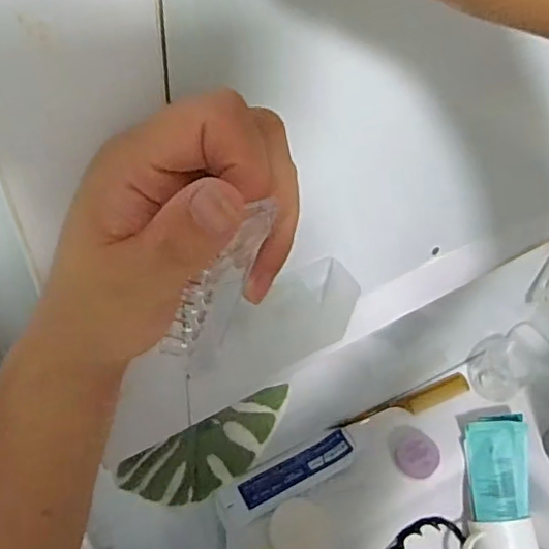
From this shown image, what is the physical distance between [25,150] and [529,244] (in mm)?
435

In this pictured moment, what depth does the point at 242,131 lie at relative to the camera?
0.541 ft

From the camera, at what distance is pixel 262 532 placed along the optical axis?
0.66 metres

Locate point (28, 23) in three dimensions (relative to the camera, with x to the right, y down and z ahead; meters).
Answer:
(-0.067, -0.068, 0.162)

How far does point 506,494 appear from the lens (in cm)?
73.3

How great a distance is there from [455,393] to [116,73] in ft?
2.43

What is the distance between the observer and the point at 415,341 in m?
0.82

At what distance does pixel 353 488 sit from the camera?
709 millimetres

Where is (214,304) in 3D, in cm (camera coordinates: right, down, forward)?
(-3.3, 1.7, 32.2)

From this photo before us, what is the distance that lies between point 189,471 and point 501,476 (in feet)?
1.38

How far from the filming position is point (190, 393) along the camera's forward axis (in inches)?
14.02

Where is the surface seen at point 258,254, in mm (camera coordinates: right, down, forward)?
(-5, -6, 186)

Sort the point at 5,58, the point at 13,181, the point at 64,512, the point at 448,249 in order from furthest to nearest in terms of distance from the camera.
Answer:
1. the point at 448,249
2. the point at 64,512
3. the point at 13,181
4. the point at 5,58

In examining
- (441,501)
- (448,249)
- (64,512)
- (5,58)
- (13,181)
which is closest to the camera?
(5,58)

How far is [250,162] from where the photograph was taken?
167mm

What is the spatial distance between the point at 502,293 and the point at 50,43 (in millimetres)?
772

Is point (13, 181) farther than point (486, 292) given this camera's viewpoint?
No

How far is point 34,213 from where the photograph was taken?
0.666ft

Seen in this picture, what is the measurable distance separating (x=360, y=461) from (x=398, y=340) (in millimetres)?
182

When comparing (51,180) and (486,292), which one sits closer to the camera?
(51,180)

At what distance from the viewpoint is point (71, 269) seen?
18.9 cm

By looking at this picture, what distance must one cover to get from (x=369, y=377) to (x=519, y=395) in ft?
0.69

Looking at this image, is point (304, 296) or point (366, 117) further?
point (304, 296)
